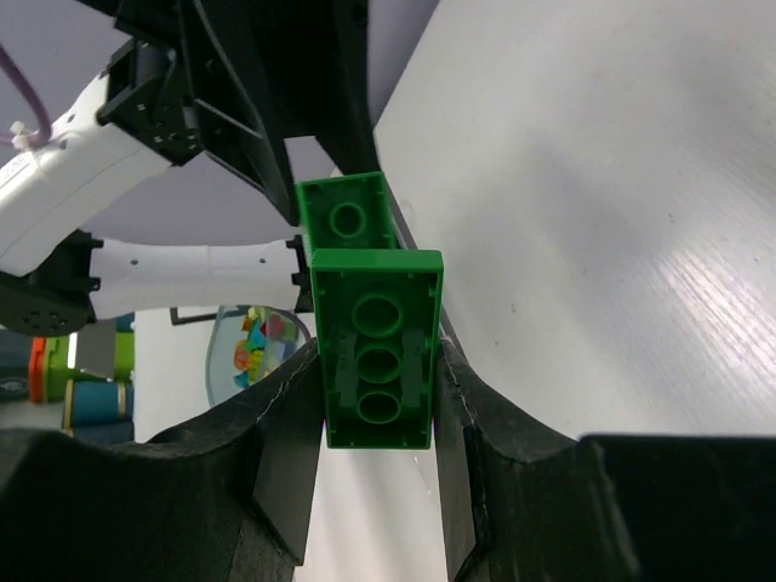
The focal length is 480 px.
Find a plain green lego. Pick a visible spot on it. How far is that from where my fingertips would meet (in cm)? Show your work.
Where the fingertips would meet: pixel (380, 348), depth: about 14.9 cm
Plain green lego: pixel (378, 296), depth: about 11.8 cm
Forward = object depth - fingertip depth = 11.8 - 14.9 = -3.1 cm
Right of the fingertips: about 0.1 cm
Down from the fingertips: about -1.7 cm
Distance = sqrt(forward^2 + right^2 + down^2) = sqrt((-3.1)^2 + 0.1^2 + (-1.7)^2) = 3.5 cm
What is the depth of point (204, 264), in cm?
47.6
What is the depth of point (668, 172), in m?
0.335
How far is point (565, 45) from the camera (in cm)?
41.9
